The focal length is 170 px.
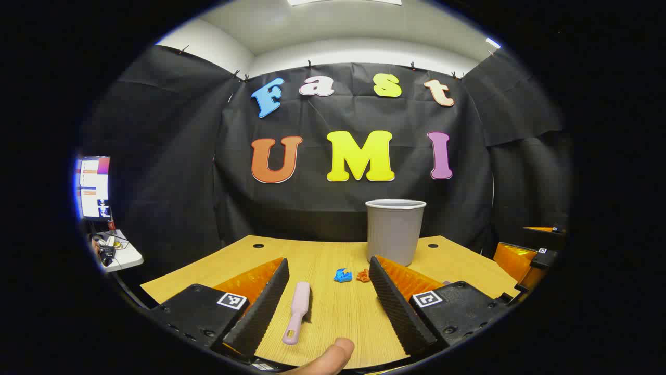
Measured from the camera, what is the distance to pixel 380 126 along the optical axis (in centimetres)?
75.8

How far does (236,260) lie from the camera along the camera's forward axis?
419mm

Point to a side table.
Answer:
[122,255]

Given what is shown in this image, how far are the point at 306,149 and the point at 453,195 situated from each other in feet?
2.572

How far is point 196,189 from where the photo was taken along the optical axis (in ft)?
2.055

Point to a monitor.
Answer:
(94, 187)

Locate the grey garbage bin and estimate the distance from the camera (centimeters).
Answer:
[395, 229], 38.9 centimeters

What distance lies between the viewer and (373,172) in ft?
2.367

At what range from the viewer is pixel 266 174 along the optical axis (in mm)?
777

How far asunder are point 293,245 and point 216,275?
13.65 inches

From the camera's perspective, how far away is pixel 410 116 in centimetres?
74.8

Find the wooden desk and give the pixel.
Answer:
(333, 317)

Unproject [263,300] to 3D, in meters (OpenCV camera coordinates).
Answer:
(-0.042, 0.076, 0.071)

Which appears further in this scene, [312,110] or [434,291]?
[312,110]

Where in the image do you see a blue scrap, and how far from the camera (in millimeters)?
[342, 275], 354 millimeters

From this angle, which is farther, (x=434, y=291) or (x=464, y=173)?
(x=464, y=173)

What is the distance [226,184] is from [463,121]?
1.398m

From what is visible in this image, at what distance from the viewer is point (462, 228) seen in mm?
643

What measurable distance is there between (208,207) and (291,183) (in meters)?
0.504

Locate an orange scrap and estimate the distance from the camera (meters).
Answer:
[363,275], 0.358 meters

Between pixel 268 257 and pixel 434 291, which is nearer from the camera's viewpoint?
pixel 434 291

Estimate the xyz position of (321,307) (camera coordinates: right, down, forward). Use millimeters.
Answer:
(-23, 267, 246)

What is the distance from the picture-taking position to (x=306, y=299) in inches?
8.86
